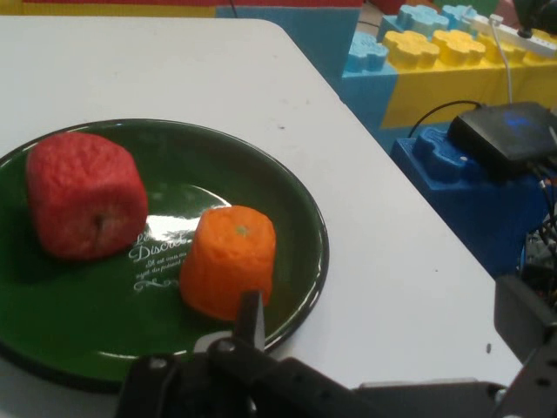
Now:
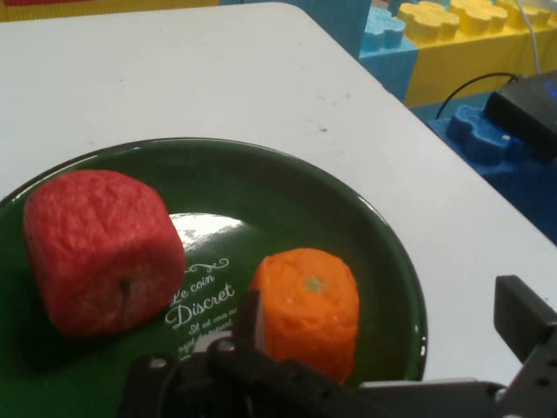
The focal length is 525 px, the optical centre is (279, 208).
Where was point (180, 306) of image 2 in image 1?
[141, 247]
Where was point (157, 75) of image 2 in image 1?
[146, 71]
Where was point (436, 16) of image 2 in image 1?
[418, 45]
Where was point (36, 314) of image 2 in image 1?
[28, 241]
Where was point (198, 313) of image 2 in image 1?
[155, 253]
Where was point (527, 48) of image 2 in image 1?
[502, 81]
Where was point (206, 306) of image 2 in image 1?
[162, 249]
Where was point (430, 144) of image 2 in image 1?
[369, 147]
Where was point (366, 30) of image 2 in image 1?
[350, 53]
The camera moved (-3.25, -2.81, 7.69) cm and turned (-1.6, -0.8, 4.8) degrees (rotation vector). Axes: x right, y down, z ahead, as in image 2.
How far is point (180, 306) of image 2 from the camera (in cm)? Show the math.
Match in image 1: (141, 247)
Lens distortion: small
Without the rotation = (141, 247) rotated by (1.6, 0.8, -4.8) degrees = (152, 243)
Parallax in y = 243 - 306 = -63 px
Pixels from centre = 243 - 208 = 35 px
Depth = (focal length * move down - pixels from centre * move ahead) / parallax = (525 * (-2.81) - 35 * 7.69) / (-63) = (-1475.25 - 269.15) / (-63) = -1744.4 / (-63) = 27.7 cm
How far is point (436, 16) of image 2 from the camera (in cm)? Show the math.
Match in image 1: (418, 45)
Lens distortion: small
Without the rotation = (418, 45) rotated by (1.6, 0.8, -4.8) degrees = (412, 17)
Parallax in x = 412 - 436 = -24 px
Pixels from centre = 412 - 279 = 133 px
Depth = (focal length * move right - pixels from centre * move ahead) / parallax = (525 * (-3.25) - 133 * 7.69) / (-24) = (-1706.25 - 1022.77) / (-24) = -2729.02 / (-24) = 113.7 cm
